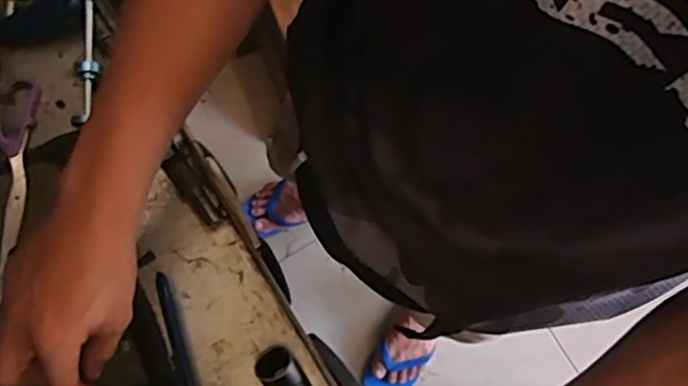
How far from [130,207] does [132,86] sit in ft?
0.259

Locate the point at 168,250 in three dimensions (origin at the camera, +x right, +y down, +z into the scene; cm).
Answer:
(-14.6, 4.8, 52.2)

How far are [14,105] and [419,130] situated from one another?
0.374 m

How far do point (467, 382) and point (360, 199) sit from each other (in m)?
0.965

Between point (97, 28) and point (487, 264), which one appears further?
point (97, 28)

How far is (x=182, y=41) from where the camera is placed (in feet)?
1.291

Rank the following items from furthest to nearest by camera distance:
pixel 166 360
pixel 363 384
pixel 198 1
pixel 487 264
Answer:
pixel 363 384 > pixel 166 360 > pixel 487 264 > pixel 198 1

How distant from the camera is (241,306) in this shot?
51.6cm

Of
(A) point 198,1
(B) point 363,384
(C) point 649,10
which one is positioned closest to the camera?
(C) point 649,10

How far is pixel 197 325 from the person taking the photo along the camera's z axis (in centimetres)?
50.9

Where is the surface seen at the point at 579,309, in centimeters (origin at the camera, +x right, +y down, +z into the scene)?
(16.9, 8.4, 47.9)

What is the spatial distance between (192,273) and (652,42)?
387mm

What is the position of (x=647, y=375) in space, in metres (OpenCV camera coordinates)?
(0.176, 0.107, 0.390)

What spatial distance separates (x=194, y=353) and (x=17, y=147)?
0.775 ft

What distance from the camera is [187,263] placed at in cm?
51.9

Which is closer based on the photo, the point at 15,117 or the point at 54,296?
the point at 54,296

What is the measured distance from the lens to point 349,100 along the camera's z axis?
1.457 ft

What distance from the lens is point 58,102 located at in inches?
21.59

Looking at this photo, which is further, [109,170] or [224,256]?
[224,256]

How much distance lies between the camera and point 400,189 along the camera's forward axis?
1.445 feet

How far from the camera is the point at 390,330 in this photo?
136.7cm

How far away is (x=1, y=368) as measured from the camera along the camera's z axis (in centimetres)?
40.8

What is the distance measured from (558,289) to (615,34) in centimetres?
24.4
